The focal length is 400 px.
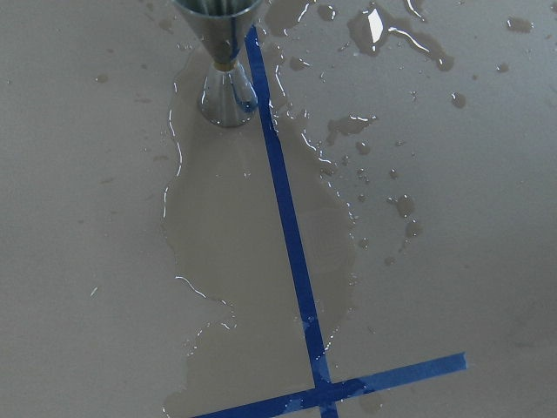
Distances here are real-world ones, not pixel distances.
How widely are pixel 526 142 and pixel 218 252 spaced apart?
238 millimetres

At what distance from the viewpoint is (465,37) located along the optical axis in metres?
0.31

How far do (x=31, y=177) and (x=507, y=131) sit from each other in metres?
0.33

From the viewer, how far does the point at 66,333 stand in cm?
24.3

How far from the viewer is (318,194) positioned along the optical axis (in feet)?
0.90

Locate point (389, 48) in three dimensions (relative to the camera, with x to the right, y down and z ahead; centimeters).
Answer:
(8.3, -12.3, 30.5)

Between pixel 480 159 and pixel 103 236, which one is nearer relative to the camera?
pixel 103 236

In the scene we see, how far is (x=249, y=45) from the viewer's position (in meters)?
0.30

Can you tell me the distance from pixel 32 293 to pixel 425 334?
24.6 cm

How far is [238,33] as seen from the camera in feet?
0.64

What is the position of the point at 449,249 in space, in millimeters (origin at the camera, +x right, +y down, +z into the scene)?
(115, 26, 274)

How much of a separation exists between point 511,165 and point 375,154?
0.10 metres

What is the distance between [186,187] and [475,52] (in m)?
0.24

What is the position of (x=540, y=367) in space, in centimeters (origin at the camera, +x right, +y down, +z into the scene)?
(17.0, 10.1, 26.1)

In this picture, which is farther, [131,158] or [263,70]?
[263,70]

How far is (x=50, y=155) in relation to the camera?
26.7cm

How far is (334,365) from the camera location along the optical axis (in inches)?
9.89

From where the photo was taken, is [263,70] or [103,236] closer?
[103,236]

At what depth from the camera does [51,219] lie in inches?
10.13

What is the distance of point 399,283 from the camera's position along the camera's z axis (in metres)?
0.27

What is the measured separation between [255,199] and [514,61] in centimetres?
23.0
